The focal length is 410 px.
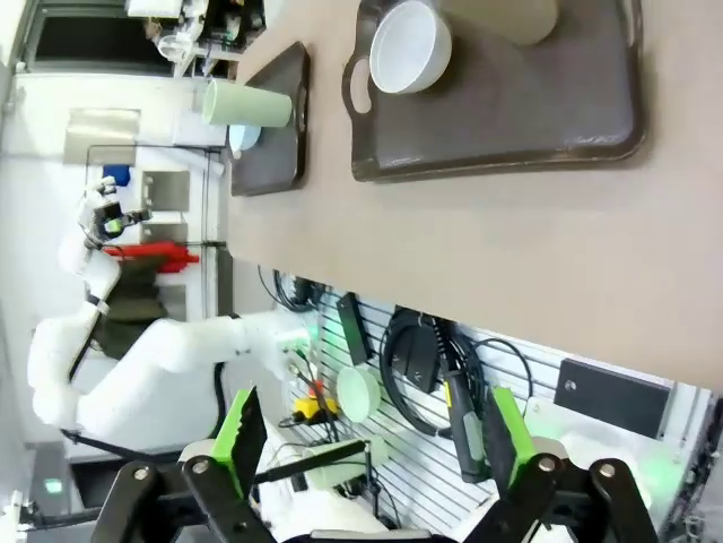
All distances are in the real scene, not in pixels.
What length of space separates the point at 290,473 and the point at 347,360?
0.32 metres

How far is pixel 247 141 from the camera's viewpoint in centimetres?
84.8

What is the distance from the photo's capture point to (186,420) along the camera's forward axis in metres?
3.97

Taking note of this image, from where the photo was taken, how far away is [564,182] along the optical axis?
0.33 metres

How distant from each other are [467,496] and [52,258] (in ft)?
13.05

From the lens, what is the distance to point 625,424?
1.296ft

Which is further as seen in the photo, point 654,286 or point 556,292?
point 556,292

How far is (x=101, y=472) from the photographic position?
320.3 centimetres

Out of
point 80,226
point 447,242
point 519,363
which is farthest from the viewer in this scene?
point 80,226

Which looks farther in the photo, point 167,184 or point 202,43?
point 167,184

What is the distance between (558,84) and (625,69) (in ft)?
0.22

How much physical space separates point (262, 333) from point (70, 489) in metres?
3.83

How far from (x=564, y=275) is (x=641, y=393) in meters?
0.20

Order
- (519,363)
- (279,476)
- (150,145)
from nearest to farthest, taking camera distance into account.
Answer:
(519,363) < (279,476) < (150,145)

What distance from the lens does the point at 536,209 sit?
1.161 feet

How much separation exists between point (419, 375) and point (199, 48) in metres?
3.02

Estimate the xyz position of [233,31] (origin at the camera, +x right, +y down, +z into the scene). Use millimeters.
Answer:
(-989, -1844, 2528)

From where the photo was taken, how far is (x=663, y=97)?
23.8 cm

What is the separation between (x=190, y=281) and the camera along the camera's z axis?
4.11m

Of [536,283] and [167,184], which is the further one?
[167,184]

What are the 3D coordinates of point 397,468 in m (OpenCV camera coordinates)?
(0.061, 0.381, 0.774)

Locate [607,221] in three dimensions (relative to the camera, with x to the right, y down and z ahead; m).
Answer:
(0.198, -0.050, 0.297)

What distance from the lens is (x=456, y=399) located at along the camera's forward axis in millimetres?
580
